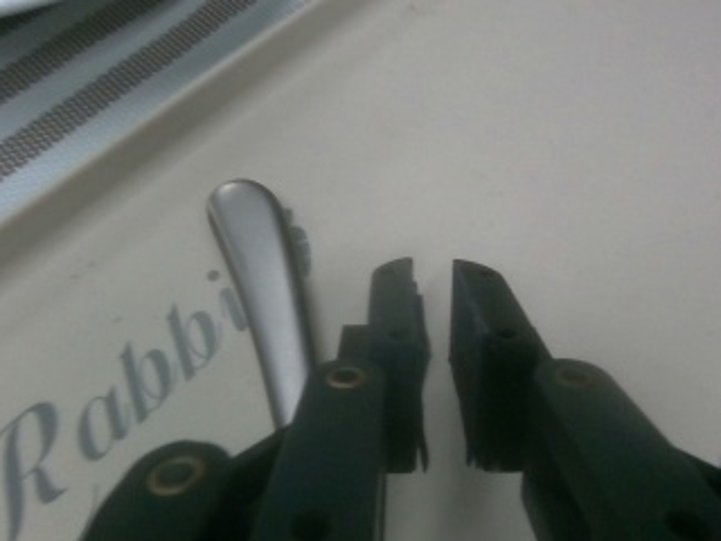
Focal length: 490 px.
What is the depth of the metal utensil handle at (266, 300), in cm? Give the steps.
Actual size ≈ 1.5 cm
Opposite edges: (244, 308), (302, 289)
Apparent size = sqrt((302 - 244)^2 + (308 - 289)^2) = 61 px
Depth = focal length * actual size / apparent size = 490 * 1.5 / 61 = 12.0 cm
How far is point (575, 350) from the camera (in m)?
0.12
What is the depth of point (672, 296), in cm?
13.1
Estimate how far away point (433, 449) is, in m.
0.11
